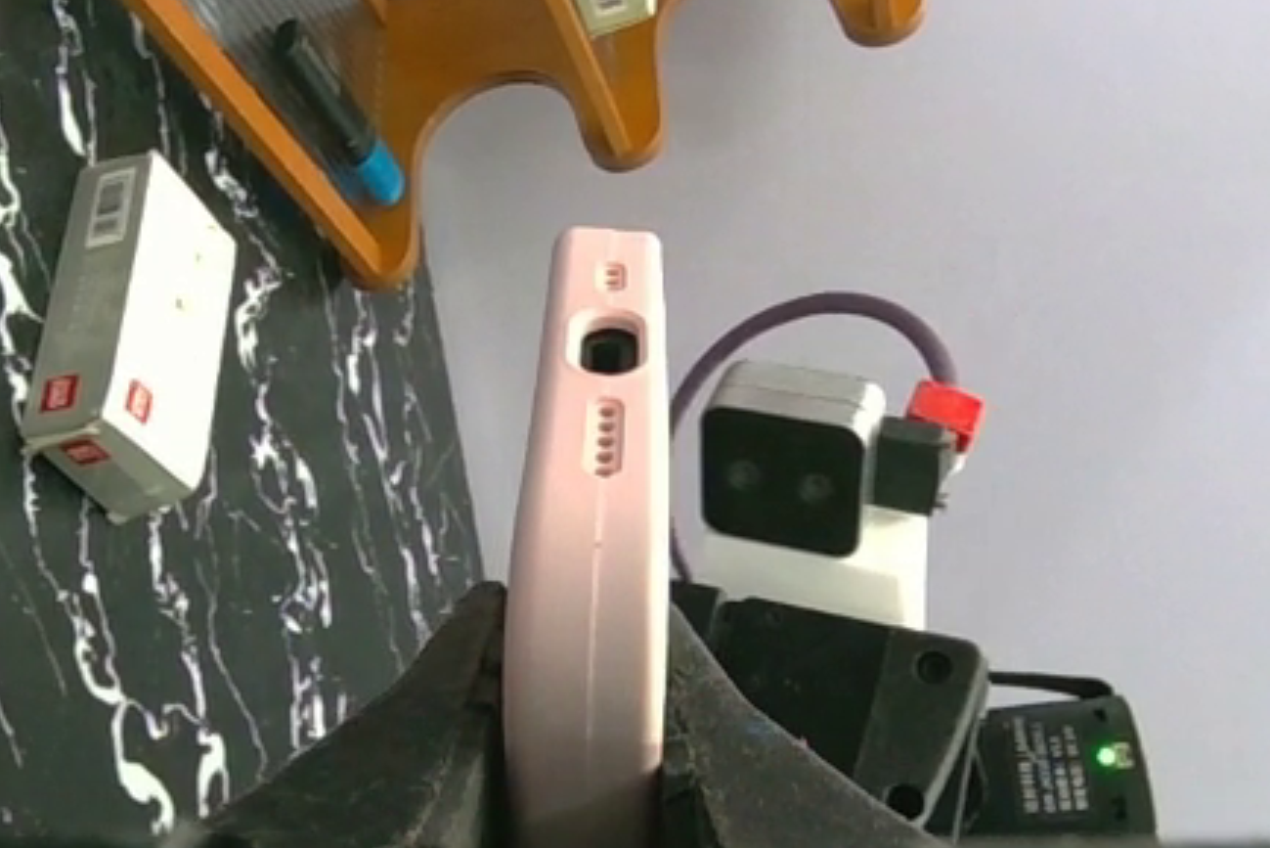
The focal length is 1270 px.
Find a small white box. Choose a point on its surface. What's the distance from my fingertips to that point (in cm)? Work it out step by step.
Where the fingertips would meet: pixel (572, 621), depth: about 14.9 cm
Small white box: pixel (145, 268), depth: about 42.5 cm
Ahead = object depth - fingertip depth = 42.5 - 14.9 = 27.6 cm
Right of the fingertips: about -14.8 cm
Down from the fingertips: about -8.5 cm
Total distance = sqrt(ahead^2 + right^2 + down^2) = sqrt(27.6^2 + (-14.8)^2 + (-8.5)^2) = 32.5 cm
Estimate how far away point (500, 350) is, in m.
0.816
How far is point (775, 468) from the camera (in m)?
0.315
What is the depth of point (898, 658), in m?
0.283
